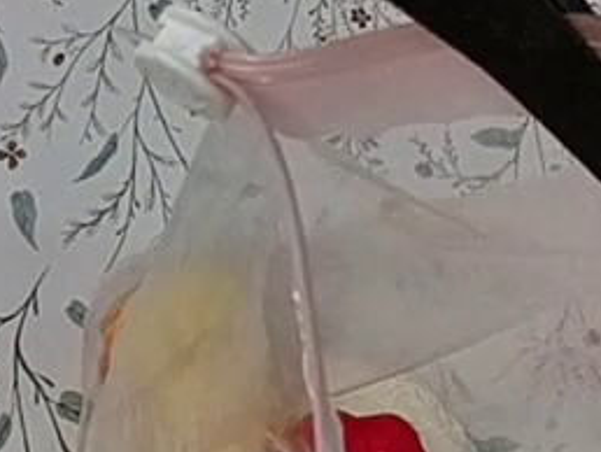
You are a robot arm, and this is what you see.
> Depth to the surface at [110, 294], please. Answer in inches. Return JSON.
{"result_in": 14.8}
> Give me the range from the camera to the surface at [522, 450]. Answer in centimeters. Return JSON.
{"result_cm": 40.9}
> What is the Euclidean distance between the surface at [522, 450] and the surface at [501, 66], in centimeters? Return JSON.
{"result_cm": 36.0}
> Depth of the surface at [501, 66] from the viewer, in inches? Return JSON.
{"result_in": 3.6}
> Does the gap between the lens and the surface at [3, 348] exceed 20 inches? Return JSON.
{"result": false}
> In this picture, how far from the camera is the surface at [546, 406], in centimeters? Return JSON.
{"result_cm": 42.2}
